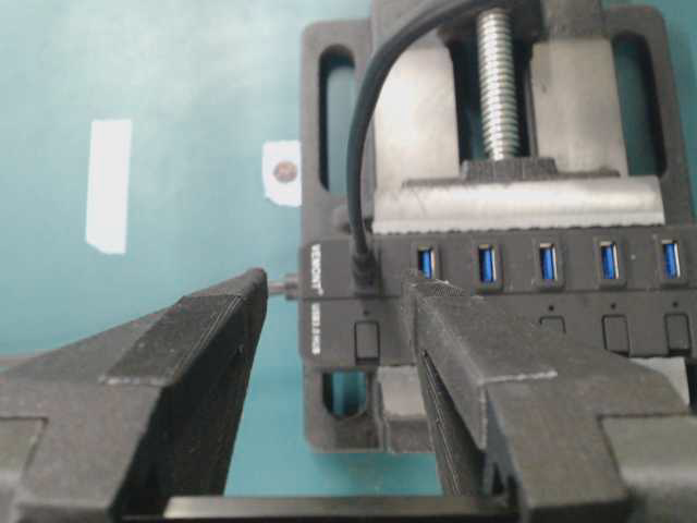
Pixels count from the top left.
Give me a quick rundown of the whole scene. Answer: A black USB hub with a row of blue ports is held in a vise on a teal surface, with a dark cable running into it from above. Two dark gripper fingers reach in from the bottom of the view. White tape pieces are stuck to the surface on the left.
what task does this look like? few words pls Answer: Plugging or unplugging at a clamped USB hub
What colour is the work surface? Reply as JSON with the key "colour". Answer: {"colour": "teal"}
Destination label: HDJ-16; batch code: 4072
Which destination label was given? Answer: The destination label is HDJ-16.
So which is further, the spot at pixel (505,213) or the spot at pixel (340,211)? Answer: spot at pixel (340,211)
